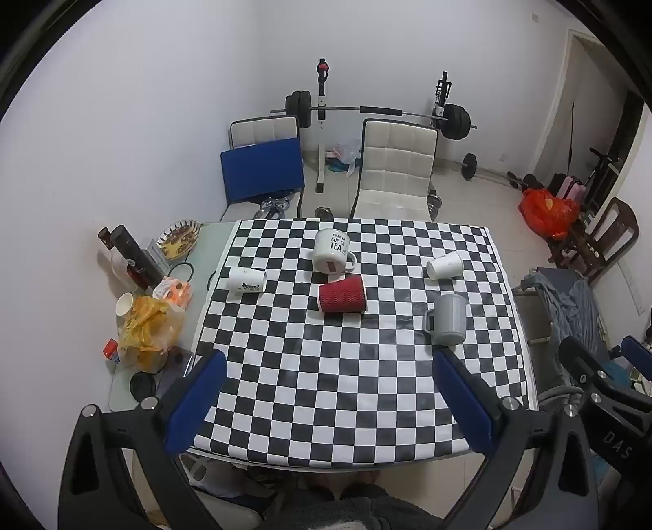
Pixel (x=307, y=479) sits 836 millimetres from the camera.
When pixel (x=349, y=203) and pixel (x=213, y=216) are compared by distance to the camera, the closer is pixel (x=213, y=216).
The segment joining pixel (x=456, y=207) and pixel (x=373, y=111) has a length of 1044 millimetres.
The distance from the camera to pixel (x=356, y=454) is 406 millimetres.
